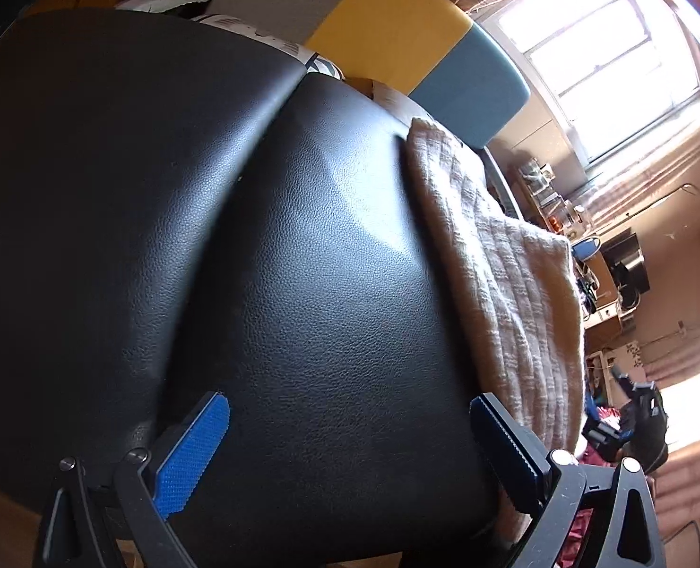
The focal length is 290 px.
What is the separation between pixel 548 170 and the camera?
3.997 ft

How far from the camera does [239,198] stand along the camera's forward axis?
169 mm

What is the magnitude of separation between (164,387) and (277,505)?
7.4cm

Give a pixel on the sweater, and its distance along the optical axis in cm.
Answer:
(505, 279), 25.7 cm

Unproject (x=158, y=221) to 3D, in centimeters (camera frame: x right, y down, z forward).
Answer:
(-9.6, -3.4, 12.1)

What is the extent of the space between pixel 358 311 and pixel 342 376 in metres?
0.045

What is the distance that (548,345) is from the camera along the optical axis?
233mm

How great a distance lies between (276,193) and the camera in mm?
188

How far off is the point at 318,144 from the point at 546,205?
1.345 meters

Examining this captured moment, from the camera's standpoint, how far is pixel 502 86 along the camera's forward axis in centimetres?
77.6

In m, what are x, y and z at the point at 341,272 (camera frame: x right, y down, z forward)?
(-0.006, -0.008, 0.188)

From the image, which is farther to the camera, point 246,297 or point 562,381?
point 562,381

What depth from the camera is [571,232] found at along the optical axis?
1.299m

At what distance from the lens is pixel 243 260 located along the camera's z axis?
0.499 ft

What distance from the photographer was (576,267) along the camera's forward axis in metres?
1.412

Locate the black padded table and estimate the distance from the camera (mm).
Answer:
(302, 284), 167 mm

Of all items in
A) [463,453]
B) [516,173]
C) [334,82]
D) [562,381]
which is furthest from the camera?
[516,173]

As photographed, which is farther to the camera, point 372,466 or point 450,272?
point 450,272

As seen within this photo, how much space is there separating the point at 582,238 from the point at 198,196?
189.6 cm
